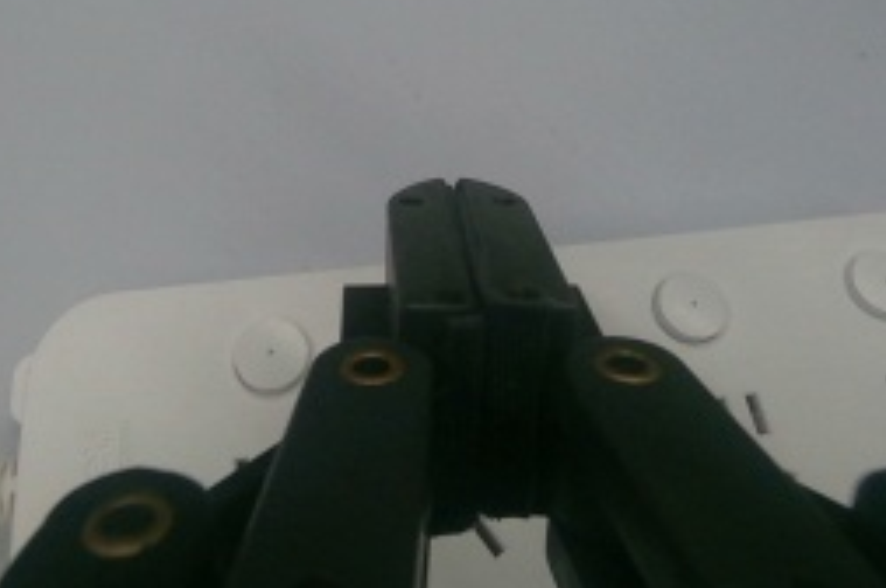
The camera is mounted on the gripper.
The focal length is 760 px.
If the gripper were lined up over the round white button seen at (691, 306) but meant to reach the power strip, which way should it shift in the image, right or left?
right

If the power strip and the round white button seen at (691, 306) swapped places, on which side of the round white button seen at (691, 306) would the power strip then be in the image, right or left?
left

